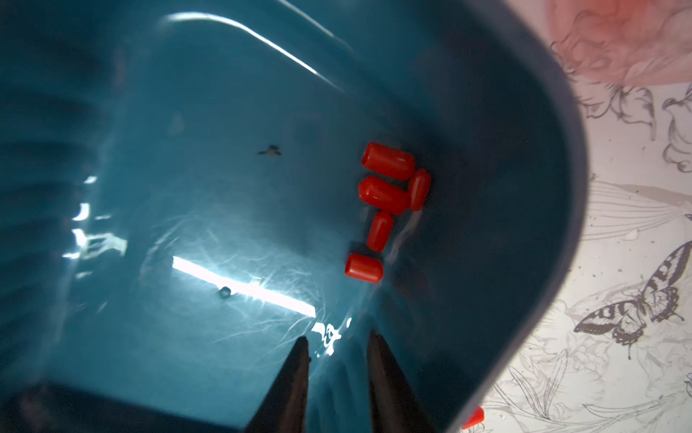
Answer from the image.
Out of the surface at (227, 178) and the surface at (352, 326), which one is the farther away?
the surface at (352, 326)

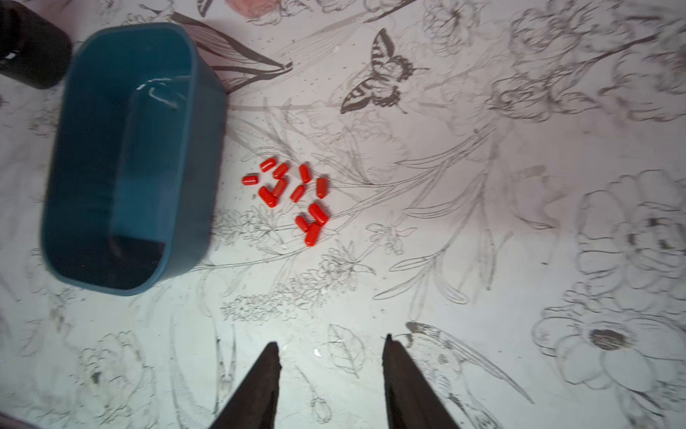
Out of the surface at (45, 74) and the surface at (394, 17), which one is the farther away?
the surface at (45, 74)

